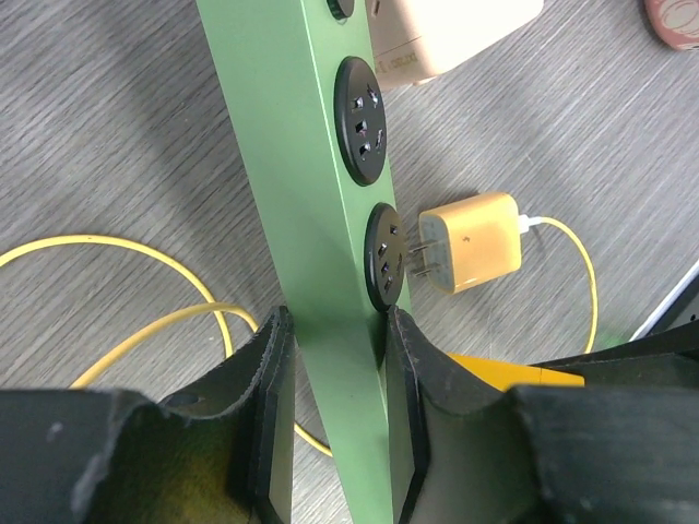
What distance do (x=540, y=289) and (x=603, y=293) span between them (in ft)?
0.200

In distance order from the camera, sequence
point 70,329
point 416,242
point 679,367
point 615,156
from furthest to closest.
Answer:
point 615,156 > point 416,242 > point 70,329 > point 679,367

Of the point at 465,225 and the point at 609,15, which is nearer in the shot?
the point at 465,225

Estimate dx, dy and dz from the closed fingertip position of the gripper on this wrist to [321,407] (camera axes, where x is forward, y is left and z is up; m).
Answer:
(0.000, 0.007, -0.032)

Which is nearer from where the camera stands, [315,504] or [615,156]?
[315,504]

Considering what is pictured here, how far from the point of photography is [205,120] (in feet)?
0.567

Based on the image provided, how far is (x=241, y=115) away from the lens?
11.1cm

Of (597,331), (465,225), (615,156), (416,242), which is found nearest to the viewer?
(465,225)

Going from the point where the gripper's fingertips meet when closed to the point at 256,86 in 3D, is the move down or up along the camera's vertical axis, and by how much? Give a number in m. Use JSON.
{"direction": "up", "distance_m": 0.063}

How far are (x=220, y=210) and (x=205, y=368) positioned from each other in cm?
7.3

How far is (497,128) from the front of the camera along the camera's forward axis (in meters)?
0.229

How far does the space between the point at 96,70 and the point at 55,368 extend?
118mm

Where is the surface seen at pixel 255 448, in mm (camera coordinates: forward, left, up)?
(69, 16, -30)

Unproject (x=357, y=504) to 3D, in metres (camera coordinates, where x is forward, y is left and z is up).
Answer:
(0.166, -0.003, -0.094)

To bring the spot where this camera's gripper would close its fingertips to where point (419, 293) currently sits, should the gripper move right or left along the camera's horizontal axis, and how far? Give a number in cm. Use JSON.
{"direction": "right", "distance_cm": 4.1}

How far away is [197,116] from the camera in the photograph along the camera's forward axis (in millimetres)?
171

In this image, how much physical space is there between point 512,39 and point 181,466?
0.245 meters

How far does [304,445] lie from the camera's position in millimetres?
228

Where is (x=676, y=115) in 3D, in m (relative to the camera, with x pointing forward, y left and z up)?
(0.282, -0.217, 0.099)

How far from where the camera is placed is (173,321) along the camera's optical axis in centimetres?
18.4

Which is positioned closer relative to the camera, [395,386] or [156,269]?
[395,386]

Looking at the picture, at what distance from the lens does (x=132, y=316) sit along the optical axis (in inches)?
7.06

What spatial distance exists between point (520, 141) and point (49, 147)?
8.72 inches

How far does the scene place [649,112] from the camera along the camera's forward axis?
0.272m

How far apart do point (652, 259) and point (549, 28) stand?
184 millimetres

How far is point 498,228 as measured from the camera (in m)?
0.209

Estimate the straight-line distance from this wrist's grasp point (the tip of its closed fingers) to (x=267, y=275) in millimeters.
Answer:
62
